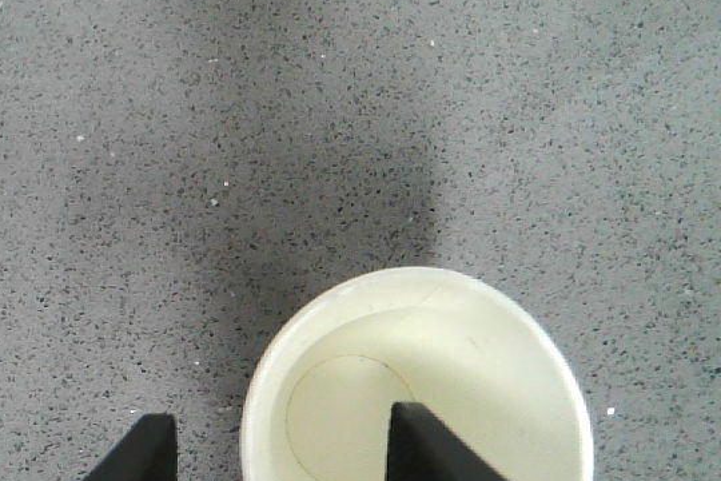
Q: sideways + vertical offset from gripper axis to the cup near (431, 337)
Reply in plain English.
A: To line the gripper up with the cup near (431, 337) in its own frame, it should move 5.0 centimetres to the right and 2.2 centimetres down.
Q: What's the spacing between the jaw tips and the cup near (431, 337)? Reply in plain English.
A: The gap from the gripper tips to the cup near (431, 337) is around 10.3 centimetres.
